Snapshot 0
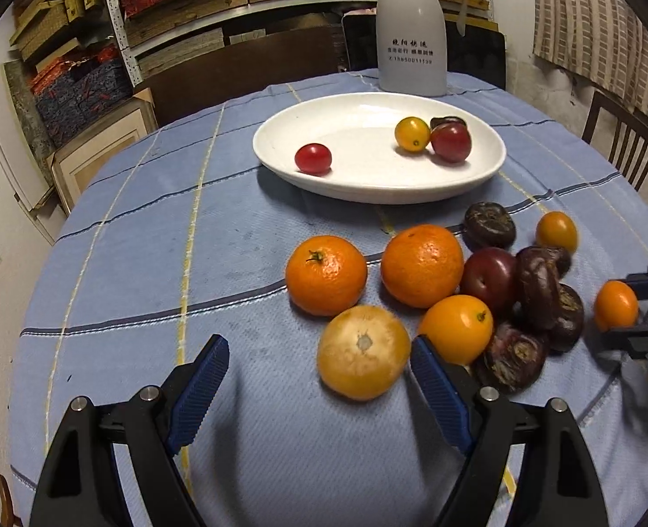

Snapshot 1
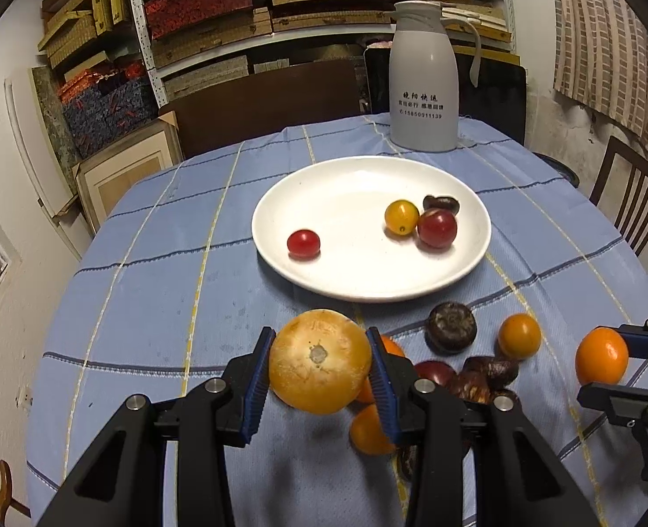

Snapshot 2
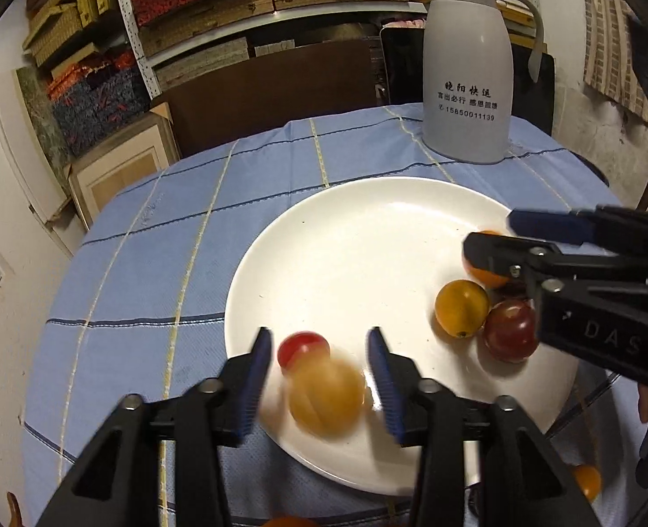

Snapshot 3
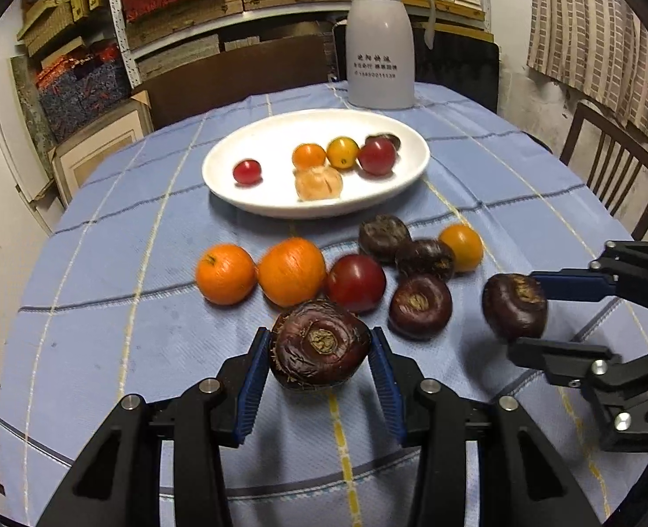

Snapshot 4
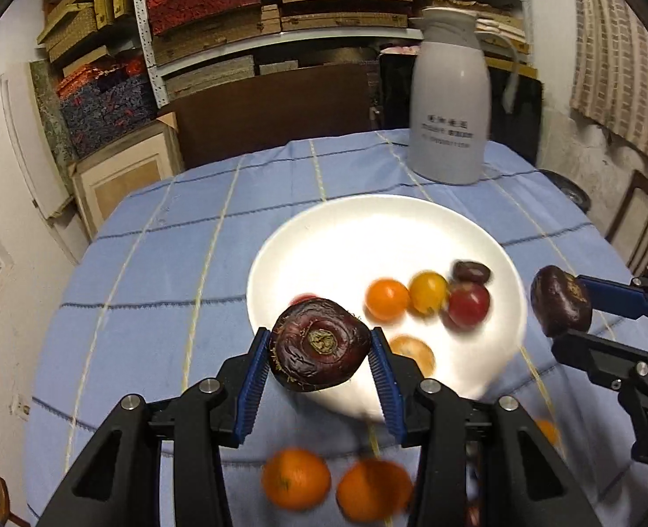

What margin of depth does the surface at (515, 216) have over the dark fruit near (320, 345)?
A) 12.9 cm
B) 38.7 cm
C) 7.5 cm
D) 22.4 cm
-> D) 22.4 cm
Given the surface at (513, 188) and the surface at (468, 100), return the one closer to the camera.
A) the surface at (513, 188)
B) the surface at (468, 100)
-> B) the surface at (468, 100)
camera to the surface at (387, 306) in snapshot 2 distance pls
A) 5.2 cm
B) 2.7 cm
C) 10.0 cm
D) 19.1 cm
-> D) 19.1 cm
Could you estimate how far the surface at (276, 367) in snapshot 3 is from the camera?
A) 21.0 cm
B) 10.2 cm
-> B) 10.2 cm
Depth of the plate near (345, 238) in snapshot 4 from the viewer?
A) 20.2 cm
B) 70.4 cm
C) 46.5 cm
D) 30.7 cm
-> D) 30.7 cm
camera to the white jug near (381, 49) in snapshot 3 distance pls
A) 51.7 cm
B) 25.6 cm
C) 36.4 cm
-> C) 36.4 cm
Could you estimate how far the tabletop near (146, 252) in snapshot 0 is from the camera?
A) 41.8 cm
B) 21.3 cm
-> B) 21.3 cm
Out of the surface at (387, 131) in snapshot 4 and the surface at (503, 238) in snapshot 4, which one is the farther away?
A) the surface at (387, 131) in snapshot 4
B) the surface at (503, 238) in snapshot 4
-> A) the surface at (387, 131) in snapshot 4
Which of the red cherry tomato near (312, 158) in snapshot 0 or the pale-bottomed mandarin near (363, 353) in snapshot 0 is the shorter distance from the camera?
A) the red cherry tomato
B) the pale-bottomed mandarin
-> B) the pale-bottomed mandarin
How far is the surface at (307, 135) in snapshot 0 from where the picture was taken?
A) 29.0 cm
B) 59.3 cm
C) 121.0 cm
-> A) 29.0 cm
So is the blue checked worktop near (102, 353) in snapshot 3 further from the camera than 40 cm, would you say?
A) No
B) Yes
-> A) No
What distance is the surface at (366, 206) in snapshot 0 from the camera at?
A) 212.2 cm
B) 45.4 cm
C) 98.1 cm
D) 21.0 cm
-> D) 21.0 cm
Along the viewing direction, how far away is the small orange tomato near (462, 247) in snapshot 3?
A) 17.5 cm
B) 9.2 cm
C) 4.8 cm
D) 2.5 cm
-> A) 17.5 cm
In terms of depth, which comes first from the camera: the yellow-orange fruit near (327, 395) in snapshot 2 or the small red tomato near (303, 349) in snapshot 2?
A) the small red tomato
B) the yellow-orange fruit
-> B) the yellow-orange fruit
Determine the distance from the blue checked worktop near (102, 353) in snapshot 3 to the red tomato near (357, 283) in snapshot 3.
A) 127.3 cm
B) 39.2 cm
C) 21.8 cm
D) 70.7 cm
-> C) 21.8 cm
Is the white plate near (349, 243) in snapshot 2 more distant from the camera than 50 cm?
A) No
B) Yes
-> A) No
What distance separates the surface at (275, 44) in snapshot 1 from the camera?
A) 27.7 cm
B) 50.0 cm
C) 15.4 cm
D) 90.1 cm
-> D) 90.1 cm
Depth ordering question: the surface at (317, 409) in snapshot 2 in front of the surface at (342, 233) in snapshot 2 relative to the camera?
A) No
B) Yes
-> B) Yes
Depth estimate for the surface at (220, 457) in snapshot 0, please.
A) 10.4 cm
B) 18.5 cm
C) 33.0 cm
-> A) 10.4 cm
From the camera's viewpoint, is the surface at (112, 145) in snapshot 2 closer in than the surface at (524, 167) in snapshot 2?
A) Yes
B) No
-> B) No
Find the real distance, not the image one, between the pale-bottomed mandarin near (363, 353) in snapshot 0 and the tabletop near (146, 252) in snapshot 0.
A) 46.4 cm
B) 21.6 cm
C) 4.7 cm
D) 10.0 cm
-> B) 21.6 cm
